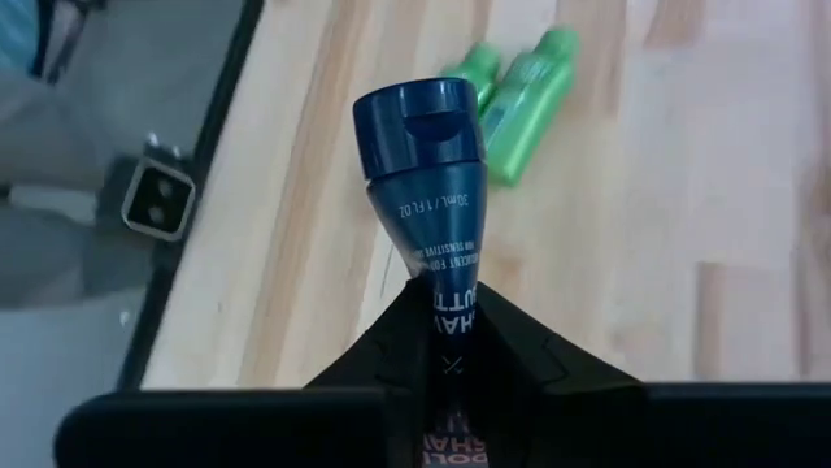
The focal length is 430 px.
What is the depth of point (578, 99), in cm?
25.8
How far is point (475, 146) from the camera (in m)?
0.090
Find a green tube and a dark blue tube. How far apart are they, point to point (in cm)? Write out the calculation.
Green tube: at (538, 82), depth ≈ 23.8 cm
Dark blue tube: at (417, 124), depth ≈ 8.6 cm
Difference in the image plane ≈ 9.3 cm
Depth difference = 23.8 - 8.6 = 15.2 cm
Straight-line distance = √(difference in the image plane² + depth difference²) = √(9.3² + 15.2²) = 17.8 cm
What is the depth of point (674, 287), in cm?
21.7
